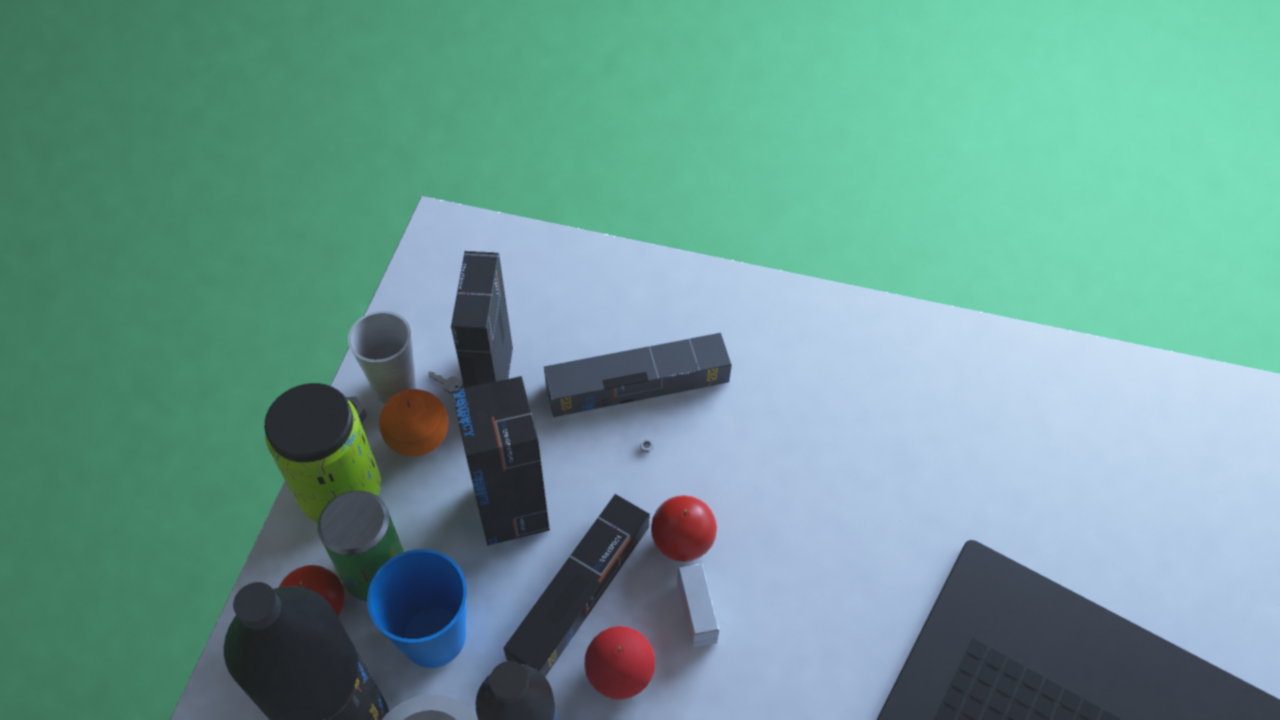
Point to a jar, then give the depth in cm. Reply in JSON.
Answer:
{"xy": [319, 446], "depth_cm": 108.1}

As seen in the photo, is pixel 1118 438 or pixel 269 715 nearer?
pixel 269 715

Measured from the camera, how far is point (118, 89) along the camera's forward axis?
2.676m

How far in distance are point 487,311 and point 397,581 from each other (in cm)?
27.2

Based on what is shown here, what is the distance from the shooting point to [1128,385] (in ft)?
4.280

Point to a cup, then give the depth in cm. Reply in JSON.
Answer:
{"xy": [421, 606], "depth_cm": 113.8}

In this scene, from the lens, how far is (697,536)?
1.137 meters

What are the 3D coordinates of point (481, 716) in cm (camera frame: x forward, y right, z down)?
(94.9, -13.0, 29.3)

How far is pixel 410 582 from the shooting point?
1.100 m

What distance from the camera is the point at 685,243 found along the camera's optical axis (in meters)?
2.441

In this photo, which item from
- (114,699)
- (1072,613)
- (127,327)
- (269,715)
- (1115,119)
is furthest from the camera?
(1115,119)

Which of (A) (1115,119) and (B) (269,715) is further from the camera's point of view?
(A) (1115,119)

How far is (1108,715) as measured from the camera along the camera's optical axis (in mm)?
1086

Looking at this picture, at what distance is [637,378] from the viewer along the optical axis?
1.258 meters

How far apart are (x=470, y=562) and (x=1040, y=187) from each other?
1819 mm

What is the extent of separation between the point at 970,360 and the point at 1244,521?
0.326 meters

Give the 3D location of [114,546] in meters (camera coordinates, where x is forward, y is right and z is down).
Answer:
(2.047, -0.933, 0.331)

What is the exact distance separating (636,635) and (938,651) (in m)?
0.296

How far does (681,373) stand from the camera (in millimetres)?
1262
